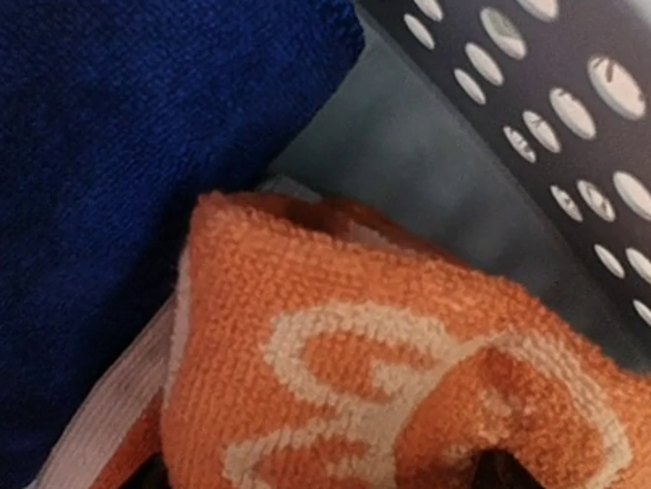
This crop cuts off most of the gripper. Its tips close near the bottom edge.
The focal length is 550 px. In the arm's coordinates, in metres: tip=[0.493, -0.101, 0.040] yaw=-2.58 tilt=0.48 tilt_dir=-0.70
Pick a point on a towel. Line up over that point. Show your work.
Towel: at (143, 34)
Where the gripper would land: (329, 480)
Error right in the image ~ -0.024 m
Error up in the image ~ 0.076 m
Image right, in the arm's axes = (cos(yaw), sin(yaw)) = (cos(-2.58), sin(-2.58)) = (-0.846, -0.533)
Image up, in the arm's axes = (-sin(yaw), cos(yaw)) = (0.533, -0.846)
Move = error right * image right + error up * image up = -0.024 * (-0.846, -0.533) + 0.076 * (0.533, -0.846) = (0.061, -0.052) m
New position = tip + move = (0.493, -0.101) + (0.061, -0.052) = (0.554, -0.153) m
Distance to move = sqrt(0.061**2 + (-0.052)**2) = 0.080 m
Lined up before the move (within 0.02 m)? 0.080 >= 0.02, so no
